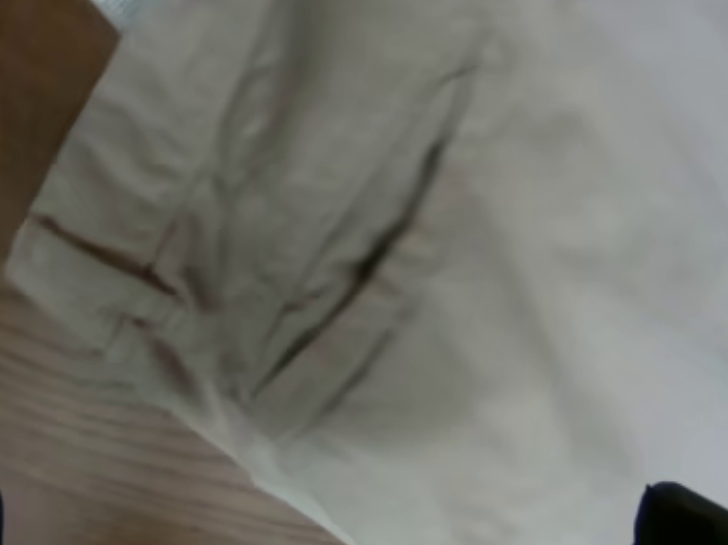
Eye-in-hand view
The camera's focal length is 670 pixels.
(1) In three-dimensional space, how far apart are point (532, 44) and point (195, 416)? I need it in metres. Digits only.
Solution: 0.160
(2) Which one is less deep in the scene, point (482, 466) or point (224, 505)?
Solution: point (482, 466)
(3) Is point (50, 404) less than 0.59 m away from where the picture was taken?
Solution: yep
(4) Q: distance between point (482, 466) and point (224, 505)? I need it in metres. Digits only.
Solution: 0.111
(5) What's the distance from my viewpoint to point (195, 416)? I need it in metres. Digits only.
Solution: 0.221
